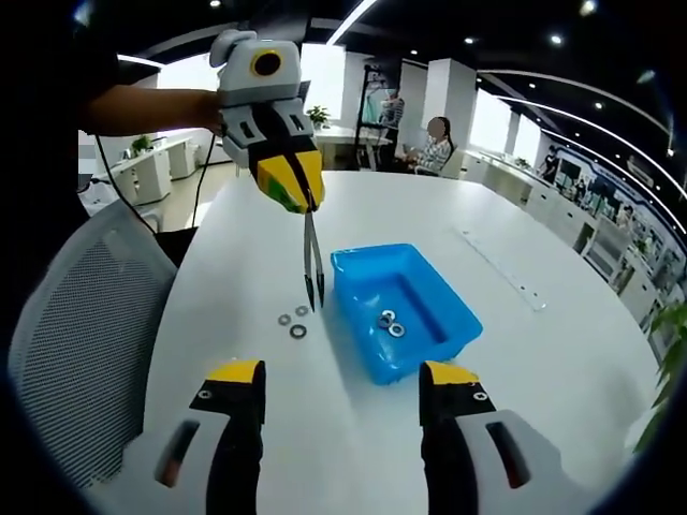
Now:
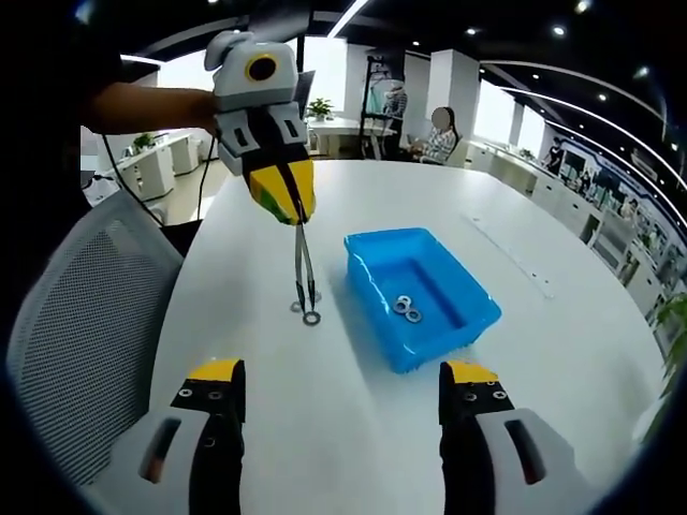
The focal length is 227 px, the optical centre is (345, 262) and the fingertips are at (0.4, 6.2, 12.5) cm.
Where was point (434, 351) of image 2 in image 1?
[412, 366]
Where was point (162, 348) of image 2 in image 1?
[157, 358]
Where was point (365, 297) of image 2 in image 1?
[350, 312]
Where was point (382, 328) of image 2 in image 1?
[365, 342]
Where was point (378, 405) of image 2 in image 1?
[360, 416]
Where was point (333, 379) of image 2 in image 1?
[317, 390]
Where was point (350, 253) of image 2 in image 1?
[336, 270]
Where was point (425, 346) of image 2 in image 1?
[407, 359]
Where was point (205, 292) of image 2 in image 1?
[199, 304]
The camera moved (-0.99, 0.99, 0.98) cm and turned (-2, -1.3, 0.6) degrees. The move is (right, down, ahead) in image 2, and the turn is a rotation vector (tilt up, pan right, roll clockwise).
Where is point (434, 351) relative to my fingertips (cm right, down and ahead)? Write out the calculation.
Same point in image 1: (412, 366)
Lens distortion: too large to triangulate
Estimated depth ~ 16.1 cm
Right of the camera ~ 7.1 cm
Down from the camera ~ 7.1 cm
Offset = (right, down, depth) - fingertips = (7.1, 7.1, 16.1) - (0.4, 6.2, 12.5) = (6.7, 0.9, 3.6) cm
Between the fingers? no
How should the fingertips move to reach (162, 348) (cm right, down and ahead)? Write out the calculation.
Same point in image 1: (157, 358)
Lens distortion: too large to triangulate
Estimated depth ~ 18.0 cm
Right of the camera ~ -20.5 cm
Down from the camera ~ 9.7 cm
Offset = (right, down, depth) - fingertips = (-20.5, 9.7, 18.0) - (0.4, 6.2, 12.5) = (-20.9, 3.5, 5.5) cm
Between the fingers? no
